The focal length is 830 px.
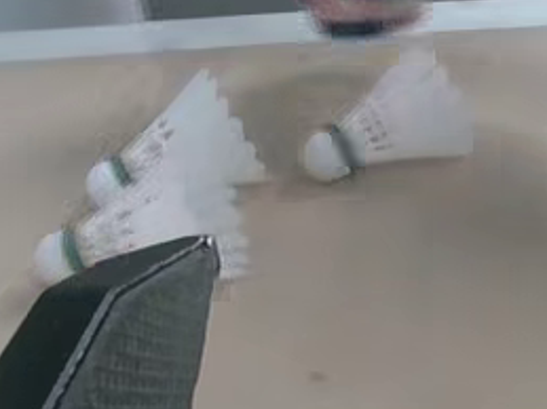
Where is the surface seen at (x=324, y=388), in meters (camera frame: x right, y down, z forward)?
(0.016, 0.059, 0.269)

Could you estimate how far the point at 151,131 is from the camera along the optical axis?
40.0 cm

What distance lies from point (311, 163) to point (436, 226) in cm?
7.4

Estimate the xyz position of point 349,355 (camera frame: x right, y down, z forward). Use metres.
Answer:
(0.026, 0.051, 0.283)

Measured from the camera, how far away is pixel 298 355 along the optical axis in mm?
288

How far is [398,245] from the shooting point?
0.345m

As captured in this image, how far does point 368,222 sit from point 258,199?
6.0 centimetres

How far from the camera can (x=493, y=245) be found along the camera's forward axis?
0.332 metres

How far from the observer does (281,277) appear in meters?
0.338

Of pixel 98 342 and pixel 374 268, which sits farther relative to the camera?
pixel 374 268

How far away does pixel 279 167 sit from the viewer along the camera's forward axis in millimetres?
429

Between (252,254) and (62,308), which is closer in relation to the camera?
(62,308)

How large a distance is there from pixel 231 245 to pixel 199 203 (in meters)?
0.022

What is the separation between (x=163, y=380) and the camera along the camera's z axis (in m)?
0.084

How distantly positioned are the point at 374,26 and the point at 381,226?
0.511ft

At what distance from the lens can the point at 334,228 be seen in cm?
36.7

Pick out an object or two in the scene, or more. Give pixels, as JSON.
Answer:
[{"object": "table", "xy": [455, 403]}]
